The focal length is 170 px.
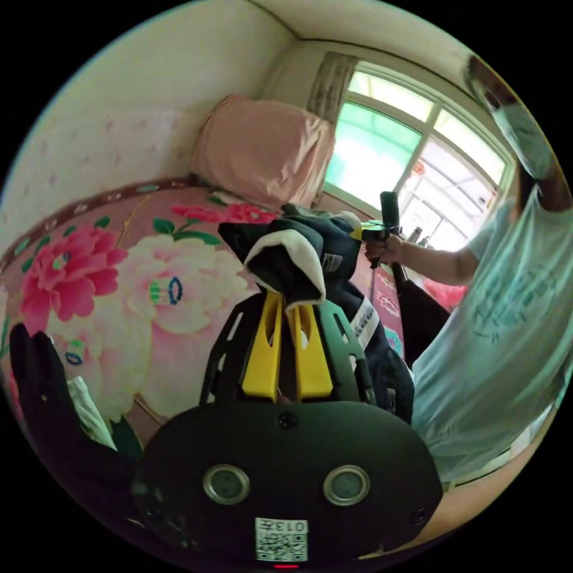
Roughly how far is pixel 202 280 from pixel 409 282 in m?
1.048

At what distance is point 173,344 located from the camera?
0.293 metres

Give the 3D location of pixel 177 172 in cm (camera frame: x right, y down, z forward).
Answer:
(-94.8, -101.3, 103.6)

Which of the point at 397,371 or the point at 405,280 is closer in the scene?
the point at 397,371

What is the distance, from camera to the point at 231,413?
4.7 cm

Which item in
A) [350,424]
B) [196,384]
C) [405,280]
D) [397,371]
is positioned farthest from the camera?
[405,280]

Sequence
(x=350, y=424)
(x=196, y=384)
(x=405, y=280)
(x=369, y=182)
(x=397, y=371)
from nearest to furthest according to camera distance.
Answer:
(x=350, y=424)
(x=196, y=384)
(x=397, y=371)
(x=405, y=280)
(x=369, y=182)

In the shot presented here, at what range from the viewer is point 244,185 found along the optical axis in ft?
3.433

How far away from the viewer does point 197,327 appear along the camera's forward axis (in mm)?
342

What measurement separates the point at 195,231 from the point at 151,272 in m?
0.288

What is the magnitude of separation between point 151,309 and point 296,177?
1200mm

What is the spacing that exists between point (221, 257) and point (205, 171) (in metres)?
1.098

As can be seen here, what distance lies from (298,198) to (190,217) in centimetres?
79.2

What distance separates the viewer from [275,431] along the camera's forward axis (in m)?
0.042

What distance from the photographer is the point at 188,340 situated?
31.3cm

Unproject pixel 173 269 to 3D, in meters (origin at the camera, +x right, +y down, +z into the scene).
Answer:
(-0.342, -0.066, 0.431)

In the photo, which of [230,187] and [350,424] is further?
[230,187]

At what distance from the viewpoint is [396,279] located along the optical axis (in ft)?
3.328

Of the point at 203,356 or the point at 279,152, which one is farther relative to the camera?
the point at 279,152

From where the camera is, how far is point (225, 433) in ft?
0.133

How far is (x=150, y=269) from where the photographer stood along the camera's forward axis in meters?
0.395

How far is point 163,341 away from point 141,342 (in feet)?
0.168

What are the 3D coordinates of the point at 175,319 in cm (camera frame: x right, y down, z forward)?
(-25.8, 6.4, 33.2)
